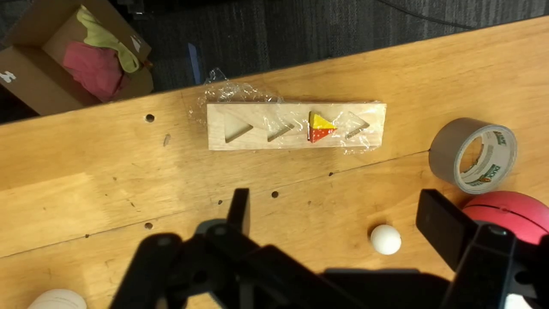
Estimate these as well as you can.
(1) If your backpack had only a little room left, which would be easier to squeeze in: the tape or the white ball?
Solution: the white ball
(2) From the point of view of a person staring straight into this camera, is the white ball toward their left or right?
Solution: left
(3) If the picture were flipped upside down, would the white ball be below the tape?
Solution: no
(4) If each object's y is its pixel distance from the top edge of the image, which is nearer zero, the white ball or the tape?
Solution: the tape
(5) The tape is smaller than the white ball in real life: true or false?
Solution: false
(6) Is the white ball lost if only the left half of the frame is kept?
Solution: yes
